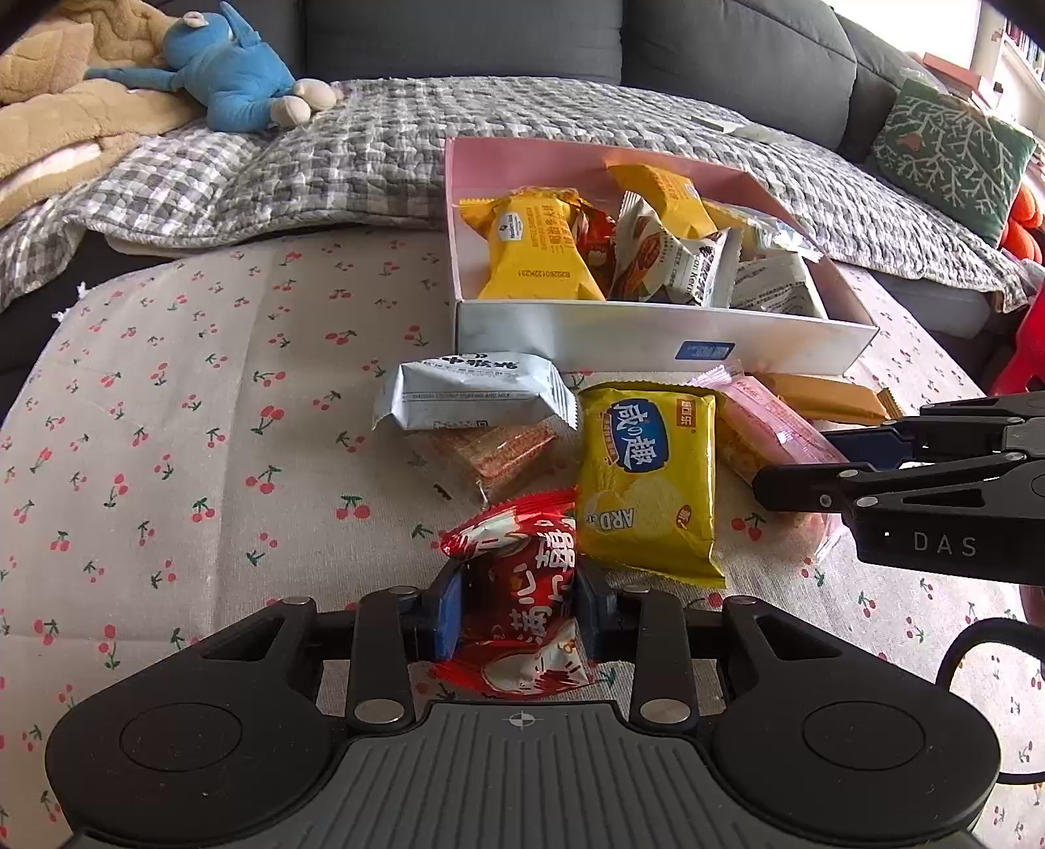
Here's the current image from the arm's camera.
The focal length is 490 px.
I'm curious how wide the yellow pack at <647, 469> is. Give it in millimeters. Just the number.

50

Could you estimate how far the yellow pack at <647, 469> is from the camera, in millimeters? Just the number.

174

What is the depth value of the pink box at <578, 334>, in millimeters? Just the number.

218

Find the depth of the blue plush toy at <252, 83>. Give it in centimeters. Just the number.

41.7

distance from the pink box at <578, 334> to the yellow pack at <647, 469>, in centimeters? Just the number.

7.7

